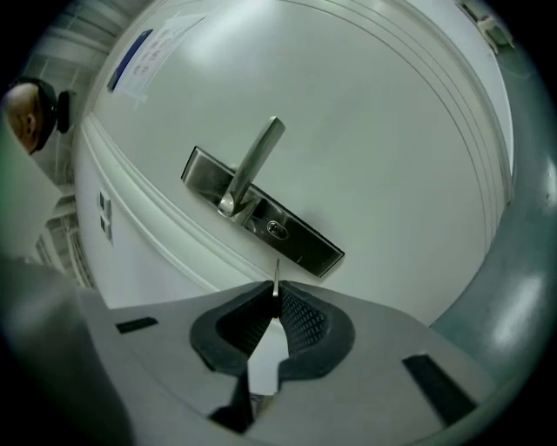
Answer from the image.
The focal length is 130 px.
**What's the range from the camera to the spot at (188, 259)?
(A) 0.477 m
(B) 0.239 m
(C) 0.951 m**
(B)

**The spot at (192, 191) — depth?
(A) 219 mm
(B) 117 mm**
(A)

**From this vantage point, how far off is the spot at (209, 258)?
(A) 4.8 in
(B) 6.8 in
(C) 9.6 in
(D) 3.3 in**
(C)

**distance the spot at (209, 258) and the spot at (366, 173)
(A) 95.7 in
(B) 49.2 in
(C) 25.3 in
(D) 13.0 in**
(D)

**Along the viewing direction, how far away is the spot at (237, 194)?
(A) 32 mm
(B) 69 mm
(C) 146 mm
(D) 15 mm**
(C)

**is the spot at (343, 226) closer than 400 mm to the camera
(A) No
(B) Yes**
(B)

